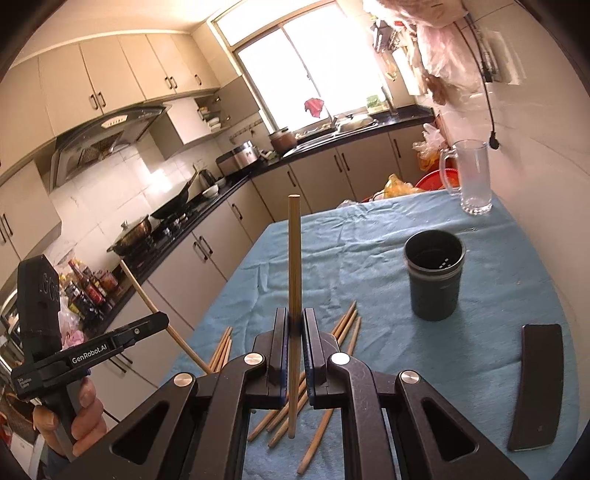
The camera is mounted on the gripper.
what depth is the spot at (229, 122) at ~1.957 m
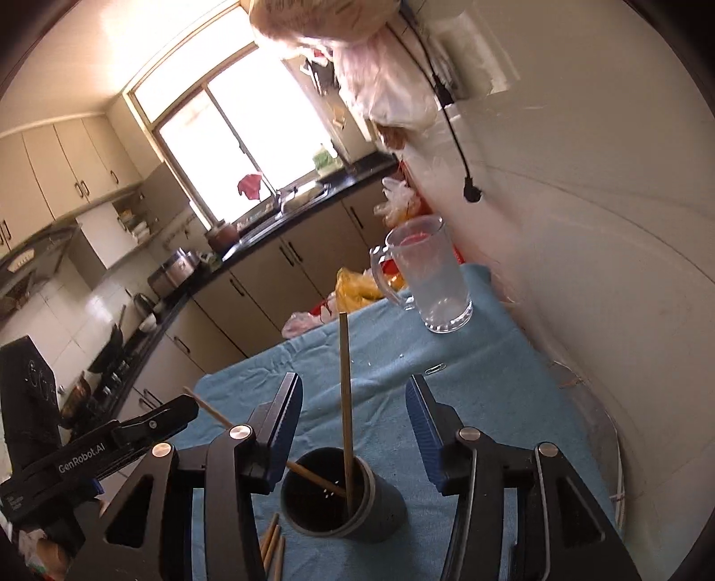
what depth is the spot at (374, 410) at ~0.338 m
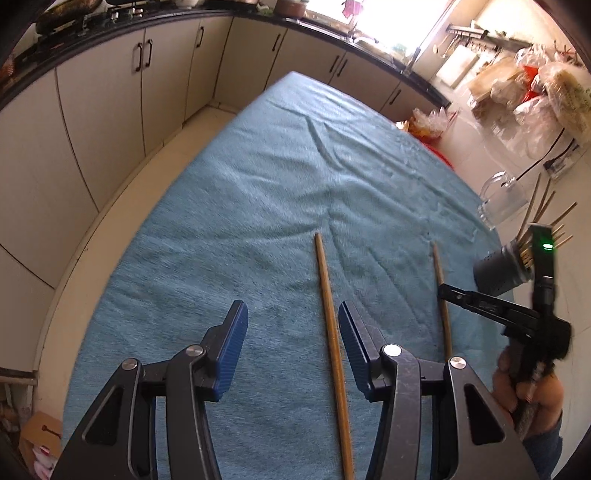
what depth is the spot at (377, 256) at ~0.229 m
